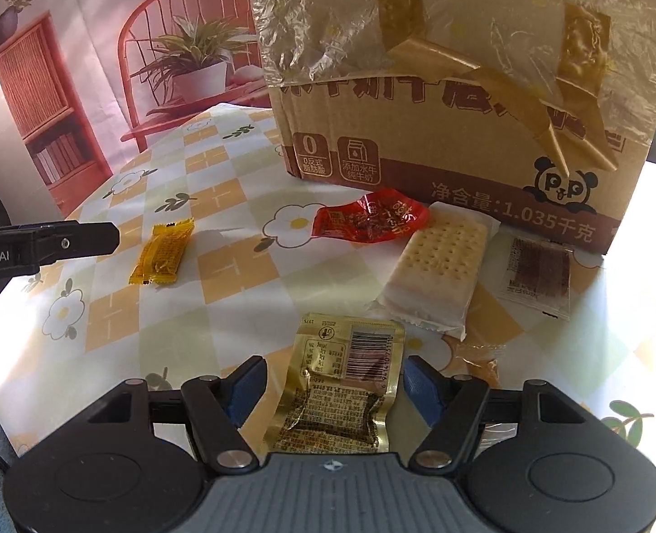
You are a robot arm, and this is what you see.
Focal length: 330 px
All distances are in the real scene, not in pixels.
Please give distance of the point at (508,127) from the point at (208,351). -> Roughly 233 mm.
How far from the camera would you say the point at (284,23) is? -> Close to 201 mm.
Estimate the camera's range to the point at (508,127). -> Looks like 179 mm.
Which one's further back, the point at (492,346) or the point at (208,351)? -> The point at (208,351) is more distant.
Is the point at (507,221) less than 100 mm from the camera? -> Nope
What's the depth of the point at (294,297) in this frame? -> Maybe 214 mm.
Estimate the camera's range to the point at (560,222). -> The camera is 200 mm from the point at (560,222).
